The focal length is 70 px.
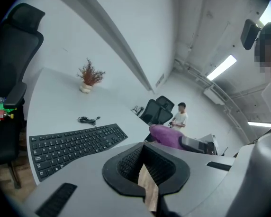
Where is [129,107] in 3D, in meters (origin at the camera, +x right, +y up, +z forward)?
(-0.193, 0.033, 2.531)

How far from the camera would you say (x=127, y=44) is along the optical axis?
781 mm

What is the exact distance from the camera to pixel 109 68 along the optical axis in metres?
1.014

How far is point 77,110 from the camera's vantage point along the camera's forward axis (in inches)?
14.33

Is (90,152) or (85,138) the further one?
(85,138)

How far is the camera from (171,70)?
9.637ft

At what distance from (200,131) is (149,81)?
125.94 inches

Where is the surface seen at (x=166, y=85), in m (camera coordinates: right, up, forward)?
(1.478, 1.117, 3.205)

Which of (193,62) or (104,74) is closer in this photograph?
(104,74)

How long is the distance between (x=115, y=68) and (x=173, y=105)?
1.170m

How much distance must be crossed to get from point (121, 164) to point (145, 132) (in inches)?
26.62

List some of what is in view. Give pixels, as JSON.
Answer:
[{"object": "person", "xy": [180, 116]}]

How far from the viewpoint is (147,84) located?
2.333 meters

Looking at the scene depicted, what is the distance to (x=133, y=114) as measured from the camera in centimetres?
99.5

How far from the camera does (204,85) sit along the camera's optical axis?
2.423 m

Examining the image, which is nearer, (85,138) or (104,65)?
(85,138)

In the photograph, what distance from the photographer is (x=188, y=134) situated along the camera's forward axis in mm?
2655

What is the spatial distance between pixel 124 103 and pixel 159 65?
151.7cm
